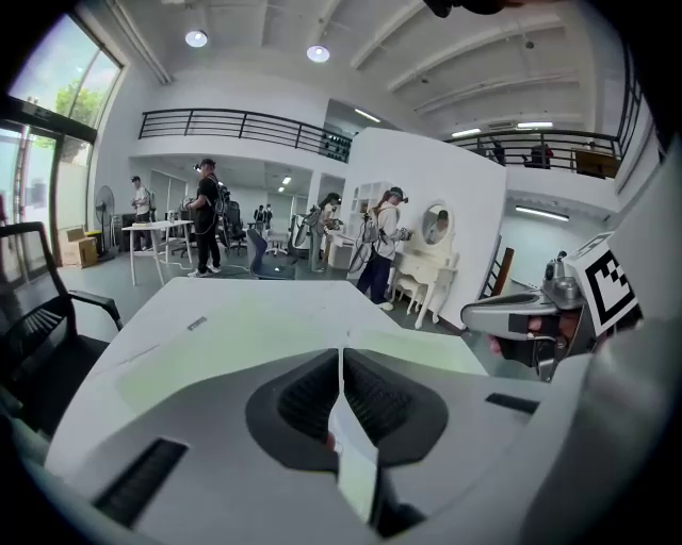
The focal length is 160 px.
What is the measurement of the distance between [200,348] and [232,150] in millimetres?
4830

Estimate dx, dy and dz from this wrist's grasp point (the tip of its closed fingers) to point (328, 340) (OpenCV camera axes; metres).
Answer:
(-0.033, 0.108, 0.239)

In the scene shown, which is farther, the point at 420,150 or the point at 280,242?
the point at 280,242

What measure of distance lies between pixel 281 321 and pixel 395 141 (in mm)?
3780

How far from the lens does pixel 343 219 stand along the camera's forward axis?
4457 mm

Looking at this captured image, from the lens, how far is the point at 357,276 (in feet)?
10.51

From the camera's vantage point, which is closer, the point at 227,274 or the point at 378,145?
the point at 227,274

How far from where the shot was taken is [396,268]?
7.279ft

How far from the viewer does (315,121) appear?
376.4 cm

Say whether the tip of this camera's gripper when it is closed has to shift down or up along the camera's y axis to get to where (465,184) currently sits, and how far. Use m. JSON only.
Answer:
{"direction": "up", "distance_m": 1.158}

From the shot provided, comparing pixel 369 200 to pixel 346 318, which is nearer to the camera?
pixel 346 318

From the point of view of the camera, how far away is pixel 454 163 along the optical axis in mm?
1738

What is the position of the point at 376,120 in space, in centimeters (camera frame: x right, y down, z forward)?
(135.5, -545.1, 462.1)

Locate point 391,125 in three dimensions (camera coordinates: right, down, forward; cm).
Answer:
(191.1, -532.3, 464.2)

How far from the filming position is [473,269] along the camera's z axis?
1.62 meters

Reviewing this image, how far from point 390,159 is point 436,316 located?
3.03 metres

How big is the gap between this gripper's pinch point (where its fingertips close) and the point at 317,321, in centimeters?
31.8

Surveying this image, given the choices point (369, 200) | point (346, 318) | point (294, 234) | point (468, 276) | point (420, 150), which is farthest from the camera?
point (294, 234)

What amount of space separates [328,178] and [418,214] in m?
3.98

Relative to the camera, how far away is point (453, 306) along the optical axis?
1.83 meters

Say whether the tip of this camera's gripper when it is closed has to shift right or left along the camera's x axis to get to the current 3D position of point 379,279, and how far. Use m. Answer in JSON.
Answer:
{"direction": "right", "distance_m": 0.516}

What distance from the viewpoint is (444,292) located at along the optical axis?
73.65 inches

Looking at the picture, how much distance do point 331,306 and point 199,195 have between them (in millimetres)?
2411

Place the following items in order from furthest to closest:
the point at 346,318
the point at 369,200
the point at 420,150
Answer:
1. the point at 369,200
2. the point at 420,150
3. the point at 346,318

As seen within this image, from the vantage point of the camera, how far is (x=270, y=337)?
12.19 inches

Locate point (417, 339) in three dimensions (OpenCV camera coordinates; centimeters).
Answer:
(16.8, 15.2, 31.6)

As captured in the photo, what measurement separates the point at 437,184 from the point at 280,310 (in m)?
2.64
